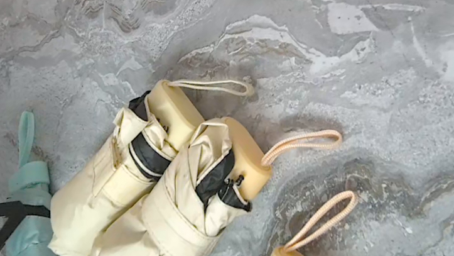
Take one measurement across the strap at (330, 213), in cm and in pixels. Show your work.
Physical span: about 5.3 cm
Endpoints: (291, 250), (354, 192)
Span in the image = sqrt((354 - 291)^2 + (250 - 192)^2) = 86 px
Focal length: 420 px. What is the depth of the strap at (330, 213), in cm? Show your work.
Depth = focal length * physical span / span in the image = 420 * 5.3 / 86 = 25.9 cm
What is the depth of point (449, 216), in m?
0.233
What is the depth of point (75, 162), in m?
0.455
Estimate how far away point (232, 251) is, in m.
0.318
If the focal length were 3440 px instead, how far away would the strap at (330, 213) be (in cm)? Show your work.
Depth = focal length * physical span / span in the image = 3440 * 5.3 / 86 = 212.0 cm
